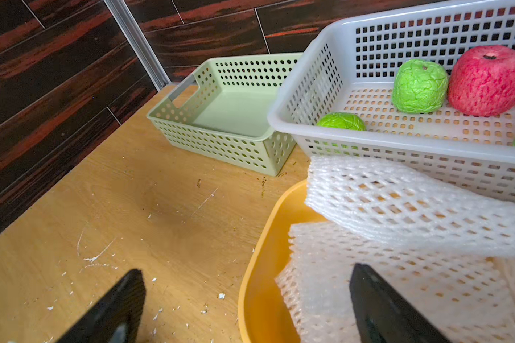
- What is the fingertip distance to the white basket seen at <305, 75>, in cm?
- Around 30.7 cm.
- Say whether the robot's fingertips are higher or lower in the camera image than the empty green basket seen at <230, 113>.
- Lower.
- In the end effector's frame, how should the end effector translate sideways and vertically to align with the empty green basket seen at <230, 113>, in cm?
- Left: 3.1 cm and down: 9.9 cm.
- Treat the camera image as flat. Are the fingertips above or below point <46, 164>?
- Below.
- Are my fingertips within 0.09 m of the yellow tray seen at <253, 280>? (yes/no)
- No.
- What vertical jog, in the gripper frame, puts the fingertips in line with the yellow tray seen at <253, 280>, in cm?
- Down: 10.9 cm.
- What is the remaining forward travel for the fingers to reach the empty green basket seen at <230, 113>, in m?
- Around 0.435 m.
